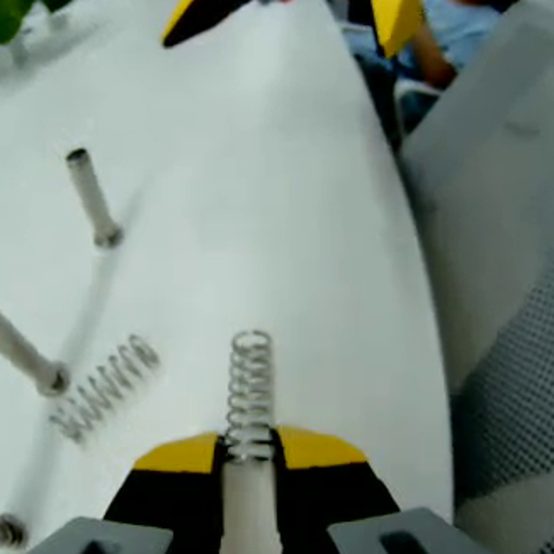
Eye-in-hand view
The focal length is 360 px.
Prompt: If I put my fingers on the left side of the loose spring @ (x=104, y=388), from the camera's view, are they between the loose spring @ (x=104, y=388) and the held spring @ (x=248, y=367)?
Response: no

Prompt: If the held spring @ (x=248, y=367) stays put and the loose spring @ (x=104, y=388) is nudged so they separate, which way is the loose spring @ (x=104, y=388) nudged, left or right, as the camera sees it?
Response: left

